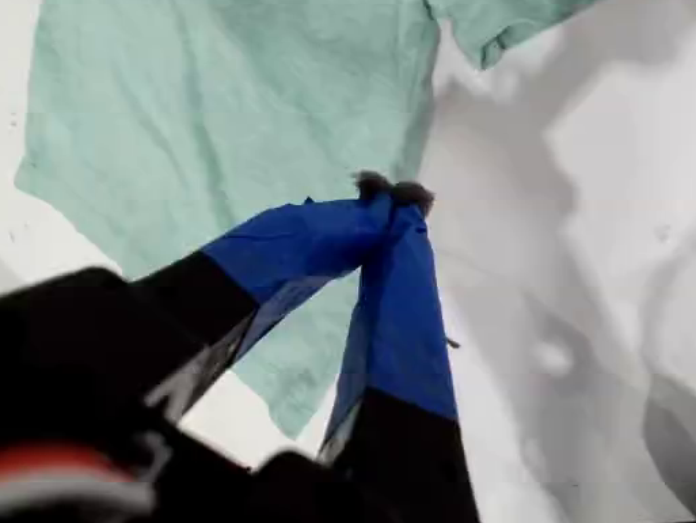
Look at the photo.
From the lens, the t-shirt near (215, 80) is about 34.1 cm away.
Comparing how far point (426, 154) and point (124, 106) are from the camera, the farther is point (124, 106).
Between point (516, 328) and point (221, 133), the one lying at greater depth is point (221, 133).
When point (83, 34) and point (651, 169) are compared by distance to the camera, the closer is point (651, 169).
From the lens, point (497, 6) is about 25.4 cm away.
The distance of point (497, 6) from the t-shirt near (215, 80) is about 15.3 cm.
The distance of point (426, 154) from point (651, 169) is about 9.2 cm.
The segment joining point (221, 133) and point (516, 328) has a length of 18.1 cm.
